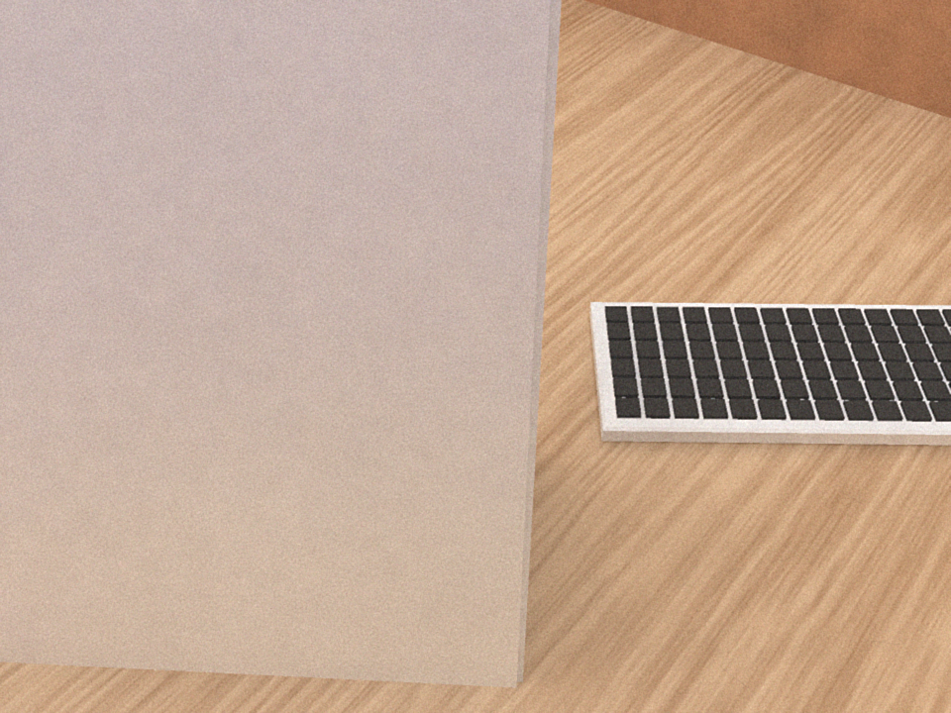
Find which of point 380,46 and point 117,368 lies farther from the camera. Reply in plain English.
Point 117,368, by depth.
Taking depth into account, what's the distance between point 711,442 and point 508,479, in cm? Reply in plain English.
My estimate is 28.2 cm.
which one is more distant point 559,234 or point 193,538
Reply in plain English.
Looks like point 559,234.
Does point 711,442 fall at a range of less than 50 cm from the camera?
No.
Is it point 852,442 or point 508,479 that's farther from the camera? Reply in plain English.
Point 852,442 is the more distant one.
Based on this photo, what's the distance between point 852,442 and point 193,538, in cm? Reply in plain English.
Best guess: 42.9 cm.
